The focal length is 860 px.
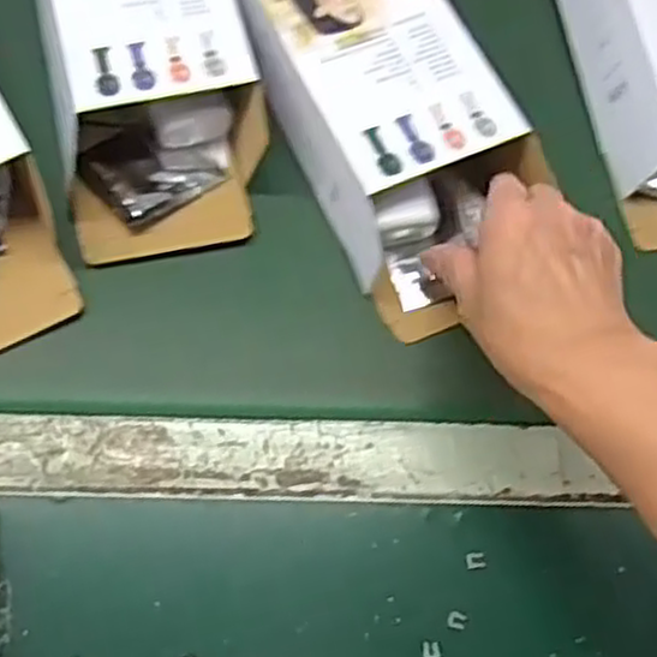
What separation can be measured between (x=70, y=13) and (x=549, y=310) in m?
0.30

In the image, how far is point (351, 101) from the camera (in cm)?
47.0

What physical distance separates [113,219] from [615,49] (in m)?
0.30

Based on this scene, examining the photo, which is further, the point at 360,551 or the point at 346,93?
the point at 346,93

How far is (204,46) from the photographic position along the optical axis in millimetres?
474

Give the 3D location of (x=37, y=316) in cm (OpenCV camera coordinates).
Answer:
(-15.5, -0.6, 45.1)

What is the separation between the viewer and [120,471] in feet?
1.37

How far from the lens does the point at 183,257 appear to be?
479 mm

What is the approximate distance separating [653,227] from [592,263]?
153mm

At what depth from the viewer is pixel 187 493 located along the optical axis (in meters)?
0.42

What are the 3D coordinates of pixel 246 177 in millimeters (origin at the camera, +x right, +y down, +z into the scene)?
(-47, -84, 496)

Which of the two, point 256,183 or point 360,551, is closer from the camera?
point 360,551

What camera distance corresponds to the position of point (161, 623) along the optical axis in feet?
1.27

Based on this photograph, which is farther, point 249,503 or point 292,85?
point 292,85

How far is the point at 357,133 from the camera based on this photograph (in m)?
0.46

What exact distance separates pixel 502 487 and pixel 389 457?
5.9 centimetres

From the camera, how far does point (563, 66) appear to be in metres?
0.56

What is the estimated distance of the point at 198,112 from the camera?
49.3 centimetres

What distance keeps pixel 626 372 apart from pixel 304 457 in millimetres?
161

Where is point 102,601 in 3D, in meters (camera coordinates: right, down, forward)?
(-0.108, 0.130, 0.389)

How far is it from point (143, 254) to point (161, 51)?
106 millimetres
